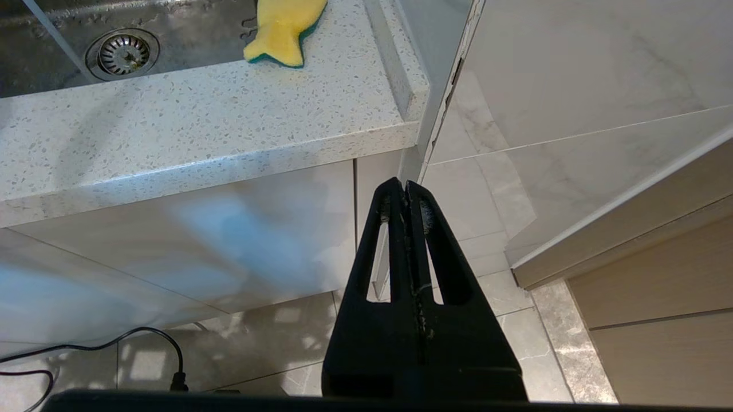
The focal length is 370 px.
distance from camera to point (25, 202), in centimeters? 28.8 centimetres.
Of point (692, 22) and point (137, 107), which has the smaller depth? Point (692, 22).
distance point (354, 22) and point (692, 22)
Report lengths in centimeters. 26.5 centimetres.
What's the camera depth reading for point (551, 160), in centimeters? 40.7 centimetres.
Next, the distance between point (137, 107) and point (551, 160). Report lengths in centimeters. 41.3 centimetres.
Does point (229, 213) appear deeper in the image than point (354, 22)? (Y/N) Y.
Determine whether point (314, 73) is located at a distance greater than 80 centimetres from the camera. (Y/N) N.
